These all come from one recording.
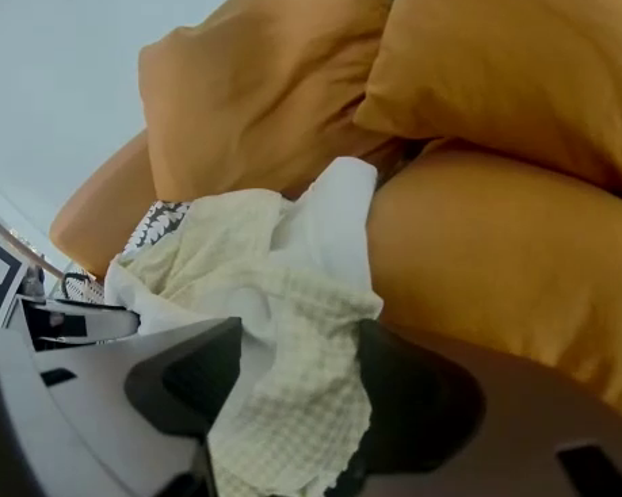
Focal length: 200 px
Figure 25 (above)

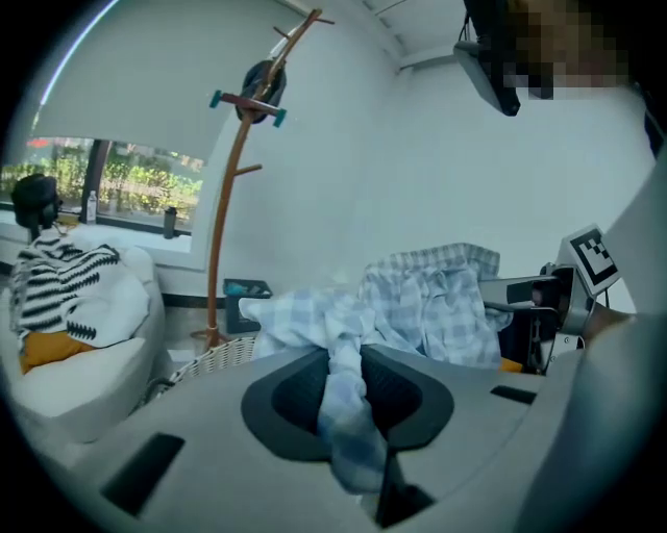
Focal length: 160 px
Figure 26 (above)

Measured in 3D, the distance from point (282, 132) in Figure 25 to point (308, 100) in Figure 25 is 0.047 metres.
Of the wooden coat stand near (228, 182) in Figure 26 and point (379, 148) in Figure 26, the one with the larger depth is point (379, 148) in Figure 26.
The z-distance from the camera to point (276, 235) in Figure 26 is 0.948 metres.
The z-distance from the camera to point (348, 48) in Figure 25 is 0.161 metres.
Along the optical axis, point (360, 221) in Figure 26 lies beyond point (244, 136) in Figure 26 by 0.771 metres.
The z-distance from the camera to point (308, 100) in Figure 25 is 0.195 metres.
